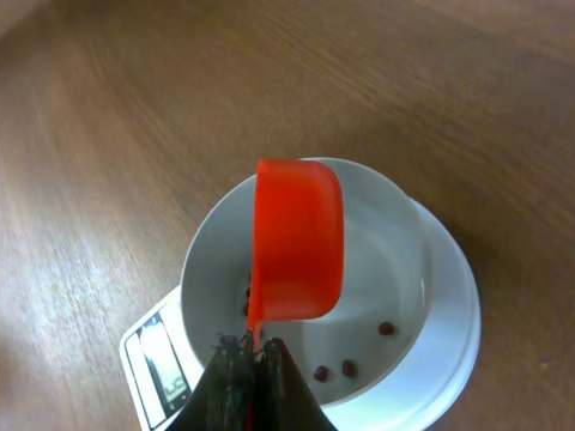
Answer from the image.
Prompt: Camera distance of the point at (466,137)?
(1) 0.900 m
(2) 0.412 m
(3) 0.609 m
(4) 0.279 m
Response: 4

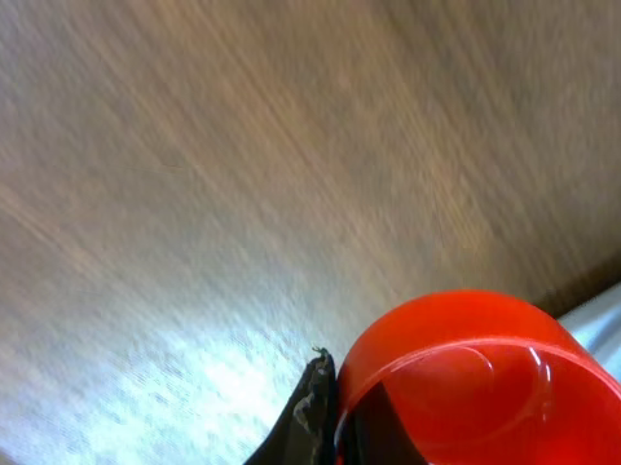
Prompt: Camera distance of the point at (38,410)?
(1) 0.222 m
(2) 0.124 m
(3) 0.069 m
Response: 1

